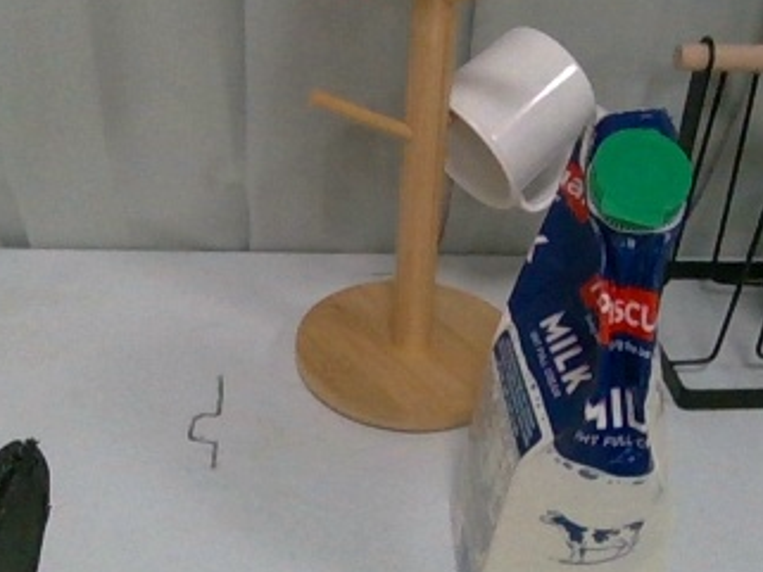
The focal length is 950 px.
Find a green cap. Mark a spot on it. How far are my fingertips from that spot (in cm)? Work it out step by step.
Where the fingertips would meet: pixel (413, 451), depth ≈ 10.2 cm
Green cap: pixel (640, 167), depth ≈ 29.1 cm
Forward = object depth − fingertip depth = 29.1 − 10.2 = 18.9 cm
Right of the fingertips ≈ 8.6 cm
Down from the fingertips ≈ -4.7 cm
Total distance = √(forward² + right² + down²) = √(18.9² + 8.6² + (-4.7)²) = 21.3 cm
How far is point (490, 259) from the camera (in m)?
0.626
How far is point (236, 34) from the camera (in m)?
0.527
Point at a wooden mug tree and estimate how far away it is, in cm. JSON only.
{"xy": [391, 350], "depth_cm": 51.8}
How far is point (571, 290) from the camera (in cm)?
36.1
